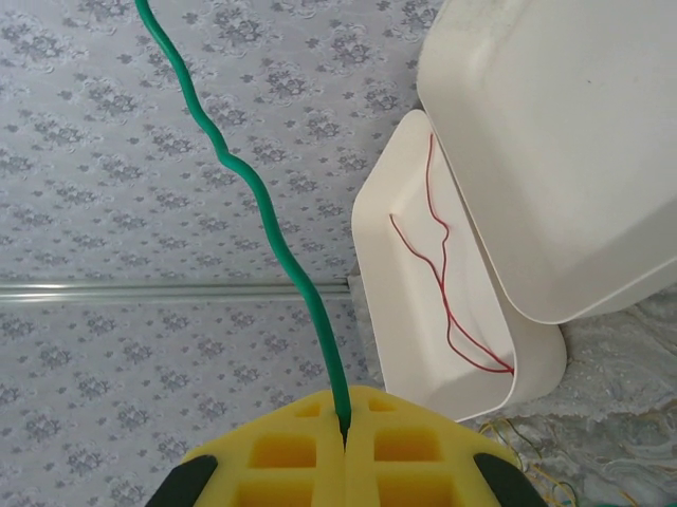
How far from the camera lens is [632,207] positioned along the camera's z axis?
1.088ft

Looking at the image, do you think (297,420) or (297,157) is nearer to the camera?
(297,420)

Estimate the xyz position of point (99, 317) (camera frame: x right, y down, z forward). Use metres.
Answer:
(-0.450, 0.119, 0.768)

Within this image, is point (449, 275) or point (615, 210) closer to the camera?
point (615, 210)

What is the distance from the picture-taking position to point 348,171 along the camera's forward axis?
65.3cm

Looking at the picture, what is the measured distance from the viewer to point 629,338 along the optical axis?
1.099 ft

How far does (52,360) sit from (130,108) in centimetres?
48.5

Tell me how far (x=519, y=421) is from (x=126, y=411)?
24.42 inches

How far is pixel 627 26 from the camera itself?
33.5 centimetres

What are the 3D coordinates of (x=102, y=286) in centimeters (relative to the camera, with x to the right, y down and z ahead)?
(-45.2, 6.2, 77.9)

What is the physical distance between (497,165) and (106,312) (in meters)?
0.727

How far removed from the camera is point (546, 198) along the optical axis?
0.409 meters

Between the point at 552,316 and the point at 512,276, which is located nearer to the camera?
the point at 552,316

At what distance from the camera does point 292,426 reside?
2.89 inches

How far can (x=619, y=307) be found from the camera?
319 mm

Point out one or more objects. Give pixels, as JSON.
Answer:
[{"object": "green cable", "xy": [266, 222]}]

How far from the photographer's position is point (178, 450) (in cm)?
69.0

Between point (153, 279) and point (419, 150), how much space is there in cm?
56.5
